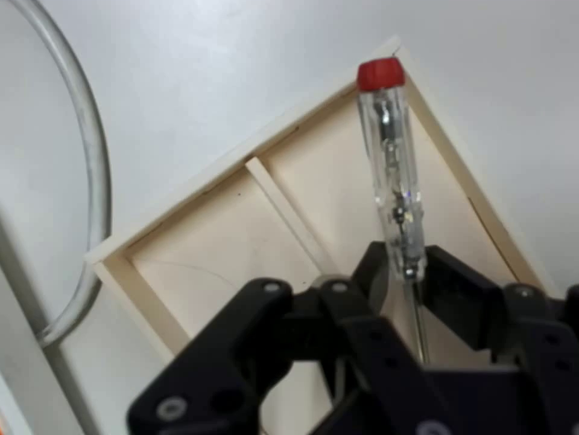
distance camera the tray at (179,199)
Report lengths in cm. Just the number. 22.5
